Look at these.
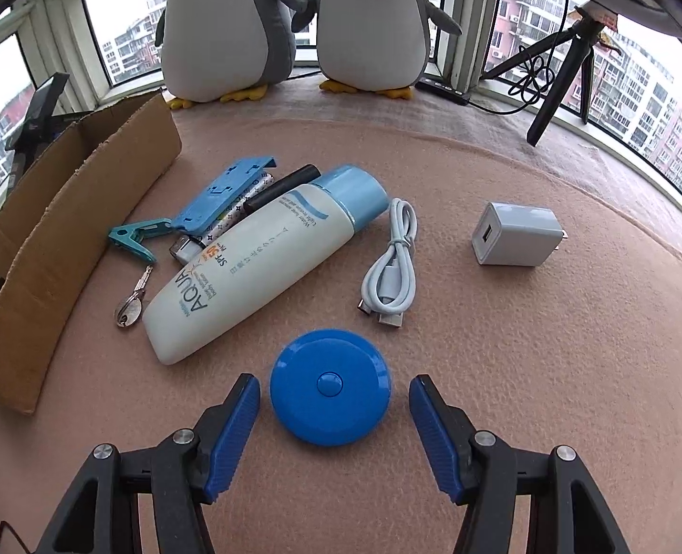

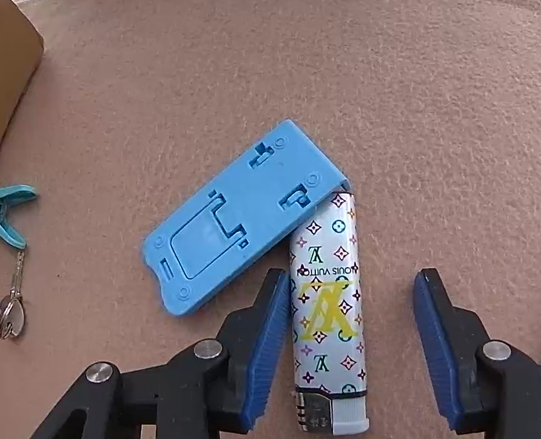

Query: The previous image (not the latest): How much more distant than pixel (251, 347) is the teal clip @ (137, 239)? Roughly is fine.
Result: approx. 32 mm
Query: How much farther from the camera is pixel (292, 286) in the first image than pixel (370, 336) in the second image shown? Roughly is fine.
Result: 31 mm
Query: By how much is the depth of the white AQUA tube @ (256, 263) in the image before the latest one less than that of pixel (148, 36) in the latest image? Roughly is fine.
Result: 48 mm
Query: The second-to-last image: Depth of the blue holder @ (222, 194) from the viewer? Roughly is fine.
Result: approx. 168 mm
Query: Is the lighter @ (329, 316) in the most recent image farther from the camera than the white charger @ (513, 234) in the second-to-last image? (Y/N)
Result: N
